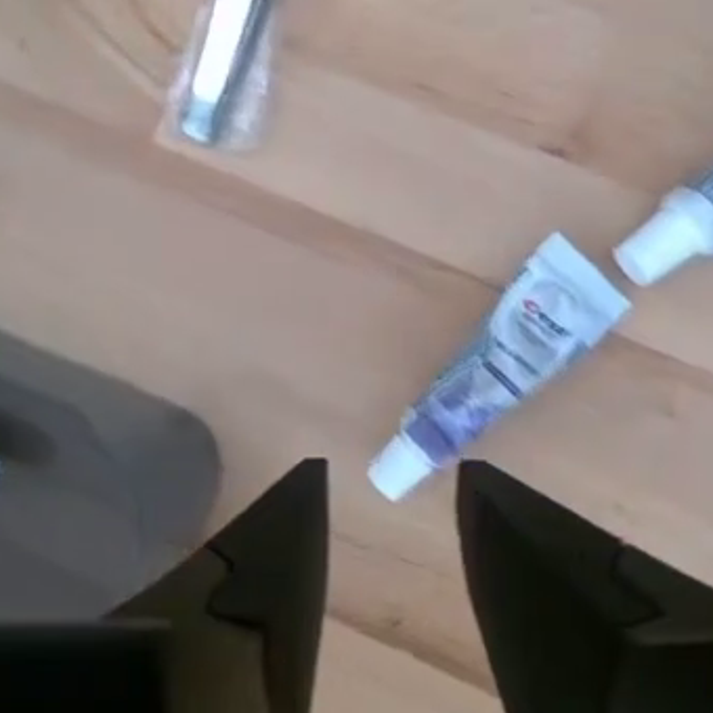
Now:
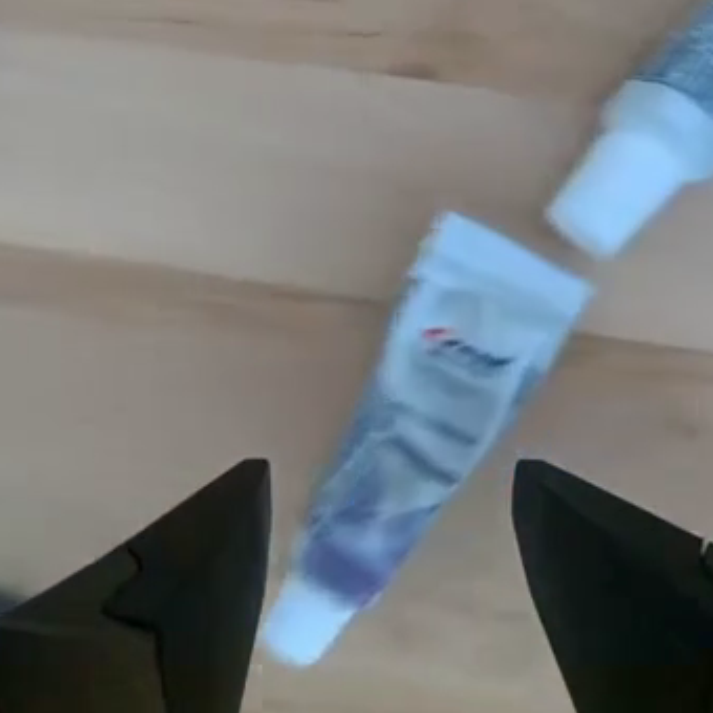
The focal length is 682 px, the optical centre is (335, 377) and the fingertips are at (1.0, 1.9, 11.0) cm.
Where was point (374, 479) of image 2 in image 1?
[469, 382]
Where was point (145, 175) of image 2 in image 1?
[377, 174]
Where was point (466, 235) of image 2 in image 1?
[561, 248]
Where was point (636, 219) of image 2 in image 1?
[665, 267]
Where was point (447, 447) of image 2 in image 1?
[520, 373]
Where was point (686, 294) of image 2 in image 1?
[689, 326]
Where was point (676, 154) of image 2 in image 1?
[698, 235]
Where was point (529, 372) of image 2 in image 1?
[580, 343]
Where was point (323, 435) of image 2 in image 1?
[437, 357]
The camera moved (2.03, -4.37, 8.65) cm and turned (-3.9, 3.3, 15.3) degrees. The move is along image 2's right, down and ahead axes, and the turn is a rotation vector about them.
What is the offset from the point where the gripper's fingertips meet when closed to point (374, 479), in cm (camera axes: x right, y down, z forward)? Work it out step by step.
Match in image 1: (469, 382)
Lens distortion: small
With the camera's turn undone = (469, 382) rotated by (3.9, -3.3, -15.3) degrees = (420, 306)
Shift in y = 306 − 479 = -173 px
Pixels from centre = 306 − 377 = -71 px
Depth = (focal length × move down − pixels from centre × move ahead) ÷ shift = (682 × (-4.37) − (-71) × 8.65) ÷ (-173) = (-2980.34 − (-614.15)) ÷ (-173) = -2366.19 ÷ (-173) = 13.7 cm
Right of the camera = (x − centre x) × depth ÷ focal length = (374 − 335) × 13.7 ÷ 682 = 0.8 cm
Down from the camera = (y − centre y) × depth ÷ focal length = (479 − 377) × 13.7 ÷ 682 = 2.0 cm
Offset = (right, down, depth) − fingertips = (0.8, 2.0, 13.7) − (1.0, 1.9, 11.0) = (-0.2, 0.1, 2.7) cm
Between the fingers? no
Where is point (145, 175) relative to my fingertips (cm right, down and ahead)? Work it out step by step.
Match in image 1: (377, 174)
Lens distortion: small
With the camera's turn undone = (377, 174) rotated by (3.9, -3.3, -15.3) degrees = (276, 124)
Shift in x = 276 − 145 = 131 px
Pixels from centre = 276 − 335 = -59 px
Depth = (focal length × move right − pixels from centre × move ahead) ÷ shift = (682 × 2.03 − (-59) × 8.65) ÷ 131 = (1384.46 − (-510.35)) ÷ 131 = 1894.81 ÷ 131 = 14.5 cm
Right of the camera = (x − centre x) × depth ÷ focal length = (145 − 335) × 14.5 ÷ 682 = -4.0 cm
Down from the camera = (y − centre y) × depth ÷ focal length = (175 − 377) × 14.5 ÷ 682 = -4.3 cm
Offset = (right, down, depth) − fingertips = (-4.0, -4.3, 14.5) − (1.0, 1.9, 11.0) = (-5.0, -6.2, 3.5) cm
Between the fingers? no
